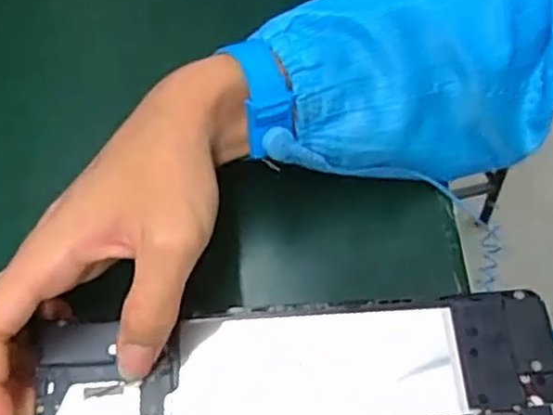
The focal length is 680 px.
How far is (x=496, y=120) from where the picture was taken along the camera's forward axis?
38.9cm

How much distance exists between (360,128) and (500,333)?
0.402 feet

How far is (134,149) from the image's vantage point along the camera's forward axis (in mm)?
303

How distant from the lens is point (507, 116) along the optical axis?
15.42 inches

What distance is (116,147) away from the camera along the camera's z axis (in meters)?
0.306

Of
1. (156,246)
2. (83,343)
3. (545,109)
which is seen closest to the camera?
(156,246)

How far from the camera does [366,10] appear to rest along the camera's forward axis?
35.1 centimetres

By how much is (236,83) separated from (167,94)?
0.034m

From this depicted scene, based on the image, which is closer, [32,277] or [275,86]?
[32,277]

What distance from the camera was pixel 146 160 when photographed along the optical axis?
0.985ft

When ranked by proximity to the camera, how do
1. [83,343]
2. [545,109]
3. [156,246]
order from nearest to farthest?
[156,246]
[83,343]
[545,109]

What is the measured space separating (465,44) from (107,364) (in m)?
0.244

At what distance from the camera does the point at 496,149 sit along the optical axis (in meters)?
0.398

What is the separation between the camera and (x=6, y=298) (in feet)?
0.955

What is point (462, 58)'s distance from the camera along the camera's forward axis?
1.213ft

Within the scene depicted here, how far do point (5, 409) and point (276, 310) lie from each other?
13.1 cm

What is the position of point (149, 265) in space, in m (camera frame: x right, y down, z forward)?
(-0.055, 0.026, 0.292)

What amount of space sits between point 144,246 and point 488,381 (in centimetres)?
17.3

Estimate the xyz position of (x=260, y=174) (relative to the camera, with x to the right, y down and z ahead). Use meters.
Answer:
(-0.009, -0.017, 0.379)

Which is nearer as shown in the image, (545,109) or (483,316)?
(483,316)

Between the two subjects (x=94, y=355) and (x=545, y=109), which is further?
(x=545, y=109)

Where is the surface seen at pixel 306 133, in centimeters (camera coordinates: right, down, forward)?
(1.5, -3.7, 35.3)
